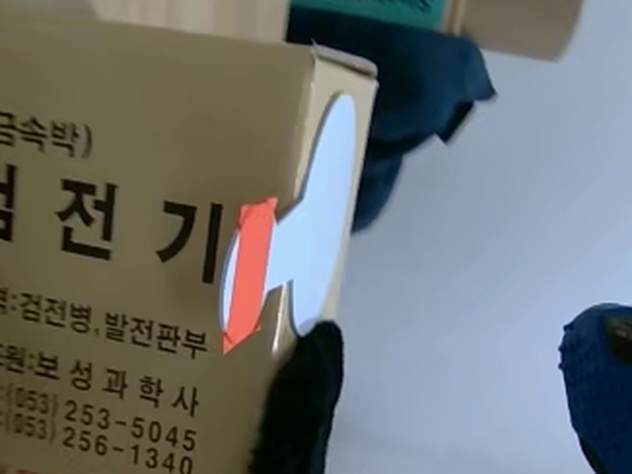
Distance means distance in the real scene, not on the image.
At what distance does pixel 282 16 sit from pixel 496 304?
1.286 m

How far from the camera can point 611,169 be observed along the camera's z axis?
131.7cm

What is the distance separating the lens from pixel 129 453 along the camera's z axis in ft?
0.672

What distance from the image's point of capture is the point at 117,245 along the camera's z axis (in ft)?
0.647

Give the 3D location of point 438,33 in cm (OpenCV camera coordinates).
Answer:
(9.4, -15.5, 59.9)

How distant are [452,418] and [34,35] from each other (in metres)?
2.148

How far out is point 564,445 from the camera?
2139 millimetres

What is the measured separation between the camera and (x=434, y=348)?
6.308 feet

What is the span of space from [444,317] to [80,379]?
1.651 meters

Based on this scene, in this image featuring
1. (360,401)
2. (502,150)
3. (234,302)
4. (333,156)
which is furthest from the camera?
(360,401)

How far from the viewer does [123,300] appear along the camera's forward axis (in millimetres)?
199

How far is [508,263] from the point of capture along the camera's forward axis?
1.583 metres

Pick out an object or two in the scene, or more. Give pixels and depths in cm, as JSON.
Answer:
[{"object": "paddle", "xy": [310, 214], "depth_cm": 19.9}, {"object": "box", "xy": [39, 136], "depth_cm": 19.8}]

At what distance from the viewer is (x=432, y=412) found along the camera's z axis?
2204mm

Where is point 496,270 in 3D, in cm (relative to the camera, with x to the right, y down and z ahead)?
(38.2, 7.4, 161.1)

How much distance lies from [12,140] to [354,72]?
0.323ft

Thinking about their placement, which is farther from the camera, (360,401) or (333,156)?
(360,401)

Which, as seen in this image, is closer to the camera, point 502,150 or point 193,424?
point 193,424
